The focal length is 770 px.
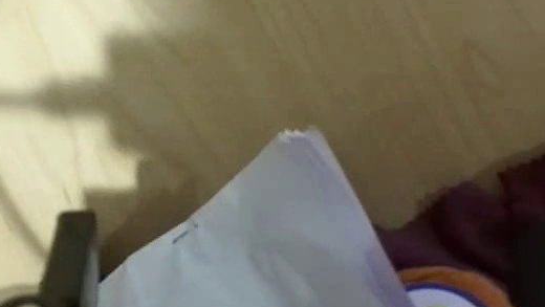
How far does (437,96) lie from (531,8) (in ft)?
0.123

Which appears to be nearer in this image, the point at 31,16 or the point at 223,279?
the point at 223,279

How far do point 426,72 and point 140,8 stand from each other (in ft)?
0.332

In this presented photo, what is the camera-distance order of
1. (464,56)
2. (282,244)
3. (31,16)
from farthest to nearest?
(31,16), (464,56), (282,244)

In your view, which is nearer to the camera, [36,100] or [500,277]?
[500,277]

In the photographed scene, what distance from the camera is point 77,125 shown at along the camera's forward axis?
0.296 m

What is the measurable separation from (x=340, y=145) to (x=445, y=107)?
0.120ft

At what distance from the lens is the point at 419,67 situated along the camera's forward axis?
0.841 feet

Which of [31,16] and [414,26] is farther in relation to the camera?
[31,16]

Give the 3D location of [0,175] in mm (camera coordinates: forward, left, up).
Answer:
(313, 115, -9)

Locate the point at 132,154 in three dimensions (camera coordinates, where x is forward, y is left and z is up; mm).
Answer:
(293, 54, 0)

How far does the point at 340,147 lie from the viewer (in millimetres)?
271

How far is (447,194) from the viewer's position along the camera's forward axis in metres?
0.263

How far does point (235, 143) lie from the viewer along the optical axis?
28.0 cm

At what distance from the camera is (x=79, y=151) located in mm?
299

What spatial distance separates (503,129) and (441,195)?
0.029m

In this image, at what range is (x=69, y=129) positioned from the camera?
0.297m

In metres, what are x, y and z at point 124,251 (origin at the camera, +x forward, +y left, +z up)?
(0.308, 0.061, -0.040)

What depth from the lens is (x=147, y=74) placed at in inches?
11.09

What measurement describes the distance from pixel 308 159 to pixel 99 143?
4.60 inches

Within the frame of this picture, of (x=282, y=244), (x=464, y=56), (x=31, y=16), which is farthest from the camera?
(x=31, y=16)

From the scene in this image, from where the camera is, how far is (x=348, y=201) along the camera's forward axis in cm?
20.1
